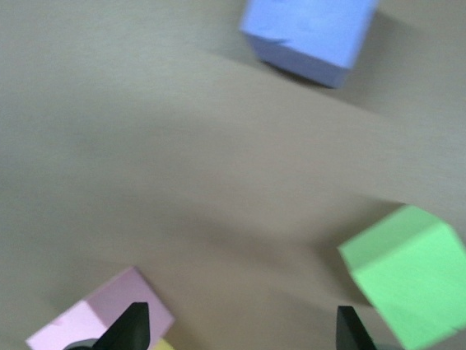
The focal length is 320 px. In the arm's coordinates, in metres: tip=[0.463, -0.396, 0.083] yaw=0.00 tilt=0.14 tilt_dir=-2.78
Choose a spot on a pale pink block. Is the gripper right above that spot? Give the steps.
Pale pink block: pixel (97, 316)
Going straight down, the gripper lands at: (265, 263)
Error right in the picture ≈ -0.106 m
Error up in the picture ≈ -0.019 m
Picture right, in the arm's axes = (cos(yaw), sin(yaw)) = (cos(0.00), sin(0.00)) = (1.000, 0.000)
Picture up, in the arm's axes = (-sin(yaw), cos(yaw)) = (0.000, 1.000)
Move = error right × picture right + error up × picture up = -0.106 × (1.000, 0.000) + (-0.019) × (0.000, 1.000) = (-0.106, -0.019) m
Target = tip + move = (0.463, -0.396) + (-0.106, -0.019) = (0.357, -0.415) m
Distance to move = √((-0.106)² + (-0.019)²) = 0.108 m
Lined up (within 0.02 m)? 0.108 ≥ 0.02, so no
